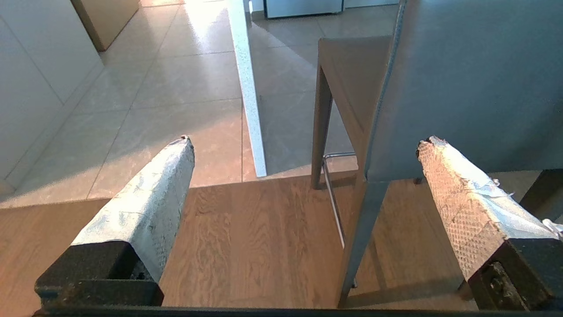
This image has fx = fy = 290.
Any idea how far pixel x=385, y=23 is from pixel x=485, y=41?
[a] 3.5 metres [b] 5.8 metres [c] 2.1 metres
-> [c] 2.1 metres
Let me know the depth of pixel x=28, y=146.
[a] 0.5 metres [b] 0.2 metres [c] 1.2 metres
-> [c] 1.2 metres
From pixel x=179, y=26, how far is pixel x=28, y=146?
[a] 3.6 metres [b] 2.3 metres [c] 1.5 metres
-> [c] 1.5 metres
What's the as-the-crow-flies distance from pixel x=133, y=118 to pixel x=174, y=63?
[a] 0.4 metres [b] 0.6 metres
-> [b] 0.6 metres
